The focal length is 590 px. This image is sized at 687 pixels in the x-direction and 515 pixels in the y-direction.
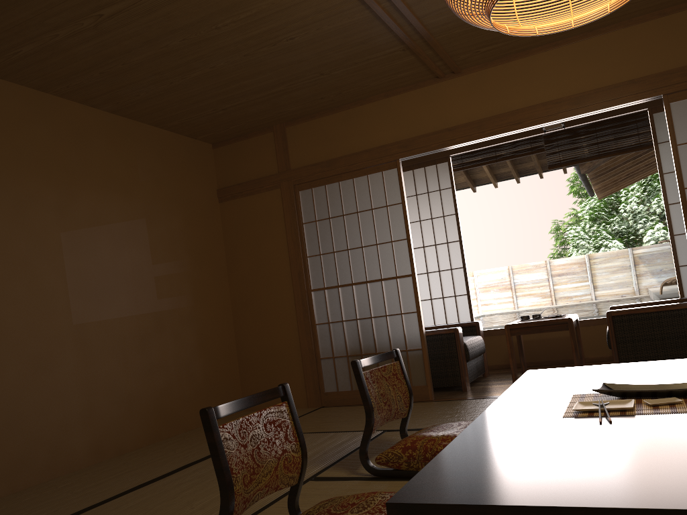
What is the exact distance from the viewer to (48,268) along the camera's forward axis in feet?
12.6

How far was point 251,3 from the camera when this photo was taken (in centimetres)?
323

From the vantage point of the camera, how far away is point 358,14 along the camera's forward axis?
350 centimetres

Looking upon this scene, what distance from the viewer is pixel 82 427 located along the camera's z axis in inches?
153

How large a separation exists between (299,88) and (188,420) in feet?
9.03

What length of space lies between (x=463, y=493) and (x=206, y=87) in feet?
12.1

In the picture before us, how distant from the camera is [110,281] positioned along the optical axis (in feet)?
14.0

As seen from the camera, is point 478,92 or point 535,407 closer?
point 535,407

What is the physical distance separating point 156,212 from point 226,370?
4.99ft

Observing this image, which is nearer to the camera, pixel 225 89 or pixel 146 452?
pixel 146 452

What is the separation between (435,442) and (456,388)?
8.41 ft

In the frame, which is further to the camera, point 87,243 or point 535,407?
point 87,243

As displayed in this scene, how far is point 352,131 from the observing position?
497cm

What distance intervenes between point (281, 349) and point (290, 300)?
0.45 meters

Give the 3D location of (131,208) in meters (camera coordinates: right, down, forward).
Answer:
(-1.62, -0.47, 4.56)

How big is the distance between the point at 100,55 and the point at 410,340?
5.20 m

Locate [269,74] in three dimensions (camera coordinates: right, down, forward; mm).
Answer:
(-520, -1372, 4176)

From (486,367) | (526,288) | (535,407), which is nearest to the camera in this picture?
(535,407)

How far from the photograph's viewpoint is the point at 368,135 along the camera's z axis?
4903 mm

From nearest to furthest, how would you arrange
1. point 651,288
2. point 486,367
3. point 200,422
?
point 200,422
point 486,367
point 651,288

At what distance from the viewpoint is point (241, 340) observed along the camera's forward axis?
214 inches

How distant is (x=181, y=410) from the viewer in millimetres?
4711

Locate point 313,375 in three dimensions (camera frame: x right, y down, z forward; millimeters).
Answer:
(-256, 913, 5101)
